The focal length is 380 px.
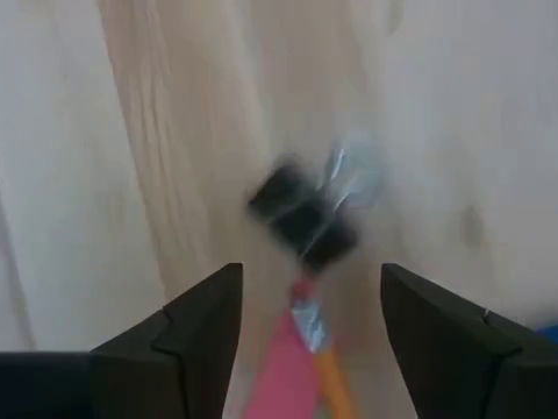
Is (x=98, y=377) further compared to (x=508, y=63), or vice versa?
(x=508, y=63)

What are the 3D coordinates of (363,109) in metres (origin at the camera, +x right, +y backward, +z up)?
(0.028, -0.125, 0.033)

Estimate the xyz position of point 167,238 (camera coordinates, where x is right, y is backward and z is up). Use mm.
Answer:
(-36, -121, -9)

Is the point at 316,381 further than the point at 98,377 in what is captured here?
Yes

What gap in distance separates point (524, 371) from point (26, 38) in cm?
15.7

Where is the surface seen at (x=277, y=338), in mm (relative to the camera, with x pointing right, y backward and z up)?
(-1, -120, -41)

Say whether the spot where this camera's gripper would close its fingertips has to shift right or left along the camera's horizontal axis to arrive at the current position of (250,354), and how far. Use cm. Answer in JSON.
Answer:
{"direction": "left", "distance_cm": 1.9}

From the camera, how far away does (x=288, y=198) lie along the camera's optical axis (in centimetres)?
11.1

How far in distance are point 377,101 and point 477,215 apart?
50mm

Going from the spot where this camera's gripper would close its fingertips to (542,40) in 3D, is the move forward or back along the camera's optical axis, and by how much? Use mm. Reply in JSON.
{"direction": "forward", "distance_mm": 19}

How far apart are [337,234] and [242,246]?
0.03 meters

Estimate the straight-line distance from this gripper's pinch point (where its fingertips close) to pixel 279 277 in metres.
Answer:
0.02

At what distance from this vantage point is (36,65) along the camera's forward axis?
121 mm

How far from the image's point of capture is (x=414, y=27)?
0.414 feet

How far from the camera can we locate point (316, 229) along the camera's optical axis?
11.2 cm

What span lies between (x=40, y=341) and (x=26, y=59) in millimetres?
91

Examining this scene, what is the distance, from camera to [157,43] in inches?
4.83

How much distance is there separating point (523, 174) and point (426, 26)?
0.195ft

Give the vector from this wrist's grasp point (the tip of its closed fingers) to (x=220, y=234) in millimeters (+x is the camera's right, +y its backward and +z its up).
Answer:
(-29, -12, 11)

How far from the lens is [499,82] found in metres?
0.13

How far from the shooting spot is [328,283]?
12.3 centimetres

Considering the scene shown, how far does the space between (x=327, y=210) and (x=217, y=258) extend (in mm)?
38

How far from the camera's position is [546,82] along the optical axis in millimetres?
128

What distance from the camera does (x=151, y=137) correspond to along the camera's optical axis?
4.79 inches

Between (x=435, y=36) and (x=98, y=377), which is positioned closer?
(x=98, y=377)
